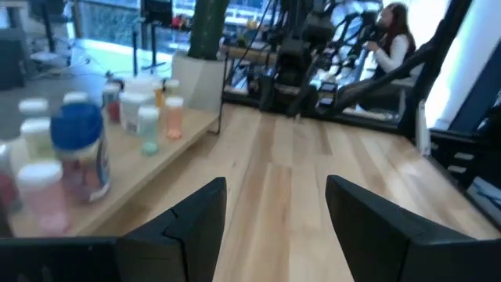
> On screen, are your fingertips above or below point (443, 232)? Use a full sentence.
In the photo, the fingertips are above point (443, 232).
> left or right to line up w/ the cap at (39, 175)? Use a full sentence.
Relative to the end effector, the cap at (39, 175) falls on the left.
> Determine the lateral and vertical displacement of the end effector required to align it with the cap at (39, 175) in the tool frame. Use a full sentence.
In gripper coordinates, pointing the fingers straight at the cap at (39, 175) calls for a shift of 17 cm left and 3 cm down.
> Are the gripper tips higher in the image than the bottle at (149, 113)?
No.
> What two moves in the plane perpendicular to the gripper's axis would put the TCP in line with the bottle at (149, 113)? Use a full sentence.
Aligning the claw with the bottle at (149, 113) in gripper coordinates takes 15 cm left and 2 cm down.
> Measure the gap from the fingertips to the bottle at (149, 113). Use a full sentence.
Distance from the claw tips to the bottle at (149, 113) is estimated at 27 cm.
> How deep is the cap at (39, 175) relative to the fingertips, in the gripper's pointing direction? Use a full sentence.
In the pointing direction, the distance still to close between the jaws and the cap at (39, 175) is 7 cm.
